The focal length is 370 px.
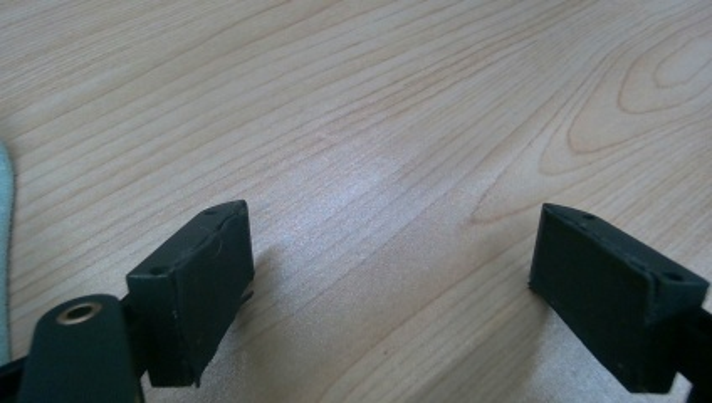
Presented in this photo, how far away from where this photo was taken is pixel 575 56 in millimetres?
145

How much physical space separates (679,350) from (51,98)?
0.192m

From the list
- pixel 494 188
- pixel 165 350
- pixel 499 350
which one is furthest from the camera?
pixel 494 188

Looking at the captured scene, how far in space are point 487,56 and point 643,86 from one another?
59 millimetres

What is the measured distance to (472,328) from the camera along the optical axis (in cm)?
9.5

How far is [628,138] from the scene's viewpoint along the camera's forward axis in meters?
0.125

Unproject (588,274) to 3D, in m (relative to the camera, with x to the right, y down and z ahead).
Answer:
(0.046, 0.014, 0.072)

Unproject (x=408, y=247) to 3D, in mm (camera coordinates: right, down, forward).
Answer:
(15, 13, 106)

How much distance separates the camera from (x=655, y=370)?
6.2 cm

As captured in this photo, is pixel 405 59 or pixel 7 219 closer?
pixel 7 219

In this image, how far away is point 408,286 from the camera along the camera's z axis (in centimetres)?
10.1

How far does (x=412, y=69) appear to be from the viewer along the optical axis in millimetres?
141

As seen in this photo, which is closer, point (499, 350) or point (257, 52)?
point (499, 350)

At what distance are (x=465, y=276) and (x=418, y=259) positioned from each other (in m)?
0.014

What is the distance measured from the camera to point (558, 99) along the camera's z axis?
0.134 meters

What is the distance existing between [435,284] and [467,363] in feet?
0.069

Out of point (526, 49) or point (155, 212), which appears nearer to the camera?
point (155, 212)

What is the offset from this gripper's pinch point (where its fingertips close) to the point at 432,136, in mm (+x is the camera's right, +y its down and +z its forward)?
(17, -30, 12)

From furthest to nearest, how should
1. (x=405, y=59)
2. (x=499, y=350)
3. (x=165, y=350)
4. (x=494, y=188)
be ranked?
(x=405, y=59)
(x=494, y=188)
(x=499, y=350)
(x=165, y=350)

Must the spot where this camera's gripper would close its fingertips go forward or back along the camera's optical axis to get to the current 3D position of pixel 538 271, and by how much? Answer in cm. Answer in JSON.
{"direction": "back", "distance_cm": 1.9}

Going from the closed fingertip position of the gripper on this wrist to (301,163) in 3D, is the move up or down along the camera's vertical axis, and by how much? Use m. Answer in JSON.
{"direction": "up", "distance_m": 0.020}

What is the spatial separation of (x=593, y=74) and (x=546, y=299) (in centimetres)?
9.7

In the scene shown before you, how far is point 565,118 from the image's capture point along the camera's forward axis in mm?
130

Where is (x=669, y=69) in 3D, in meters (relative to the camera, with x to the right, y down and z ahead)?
(0.122, -0.052, 0.141)

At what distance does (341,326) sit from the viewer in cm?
9.5

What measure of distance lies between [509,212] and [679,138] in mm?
71

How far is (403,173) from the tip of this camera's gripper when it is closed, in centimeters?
1.8
